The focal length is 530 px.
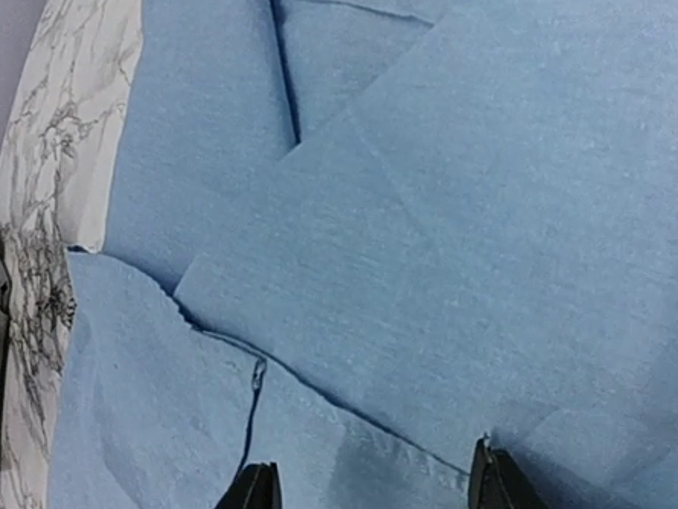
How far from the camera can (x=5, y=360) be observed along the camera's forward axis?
41.4cm

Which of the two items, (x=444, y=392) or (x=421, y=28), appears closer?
(x=444, y=392)

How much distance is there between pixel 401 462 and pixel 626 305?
59mm

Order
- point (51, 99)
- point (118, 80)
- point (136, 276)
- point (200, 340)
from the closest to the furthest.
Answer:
point (200, 340), point (136, 276), point (118, 80), point (51, 99)

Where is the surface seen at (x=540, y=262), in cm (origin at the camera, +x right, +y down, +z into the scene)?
(3.9, 0.2, 9.8)

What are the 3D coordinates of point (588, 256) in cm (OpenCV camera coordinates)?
(4.7, 0.1, 9.1)

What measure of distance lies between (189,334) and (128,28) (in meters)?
0.23

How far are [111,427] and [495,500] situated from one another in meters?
0.17

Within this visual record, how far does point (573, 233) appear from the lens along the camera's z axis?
9.4cm

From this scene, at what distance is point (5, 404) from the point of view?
0.41 m

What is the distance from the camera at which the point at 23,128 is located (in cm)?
46.7

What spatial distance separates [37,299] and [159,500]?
9.72 inches

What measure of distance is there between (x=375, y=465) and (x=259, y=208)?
0.250 ft

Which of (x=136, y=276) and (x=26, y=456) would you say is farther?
(x=26, y=456)

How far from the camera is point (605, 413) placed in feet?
0.28

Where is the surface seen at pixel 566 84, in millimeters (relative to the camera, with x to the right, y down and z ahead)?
(46, -34, 96)

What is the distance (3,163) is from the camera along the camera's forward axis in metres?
0.52

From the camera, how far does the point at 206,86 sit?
177mm

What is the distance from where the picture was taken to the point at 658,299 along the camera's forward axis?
81mm

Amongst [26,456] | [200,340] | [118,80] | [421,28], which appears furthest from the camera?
[26,456]

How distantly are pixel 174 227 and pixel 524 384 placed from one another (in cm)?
13.5

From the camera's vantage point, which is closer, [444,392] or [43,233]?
[444,392]

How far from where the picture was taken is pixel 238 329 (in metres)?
0.15
